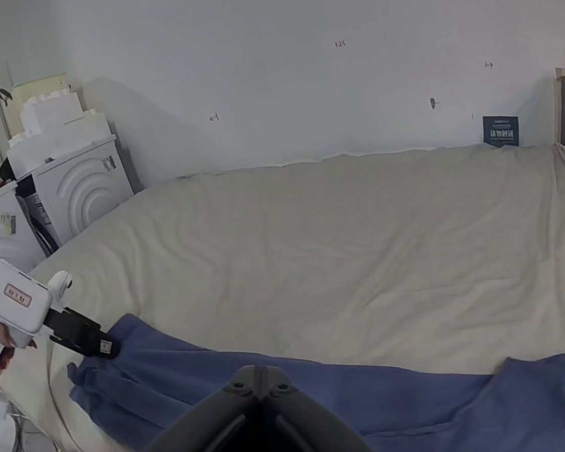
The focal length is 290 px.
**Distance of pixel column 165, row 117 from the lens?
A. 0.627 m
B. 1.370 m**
B.

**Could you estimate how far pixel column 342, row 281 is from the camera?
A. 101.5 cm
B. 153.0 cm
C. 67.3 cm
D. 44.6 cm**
D.

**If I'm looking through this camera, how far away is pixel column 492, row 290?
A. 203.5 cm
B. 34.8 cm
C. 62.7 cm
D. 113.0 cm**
B.

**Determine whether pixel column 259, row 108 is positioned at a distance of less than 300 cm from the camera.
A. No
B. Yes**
B.

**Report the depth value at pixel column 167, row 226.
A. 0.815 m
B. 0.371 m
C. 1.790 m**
A.

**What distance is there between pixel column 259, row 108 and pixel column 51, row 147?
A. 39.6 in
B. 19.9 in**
A.

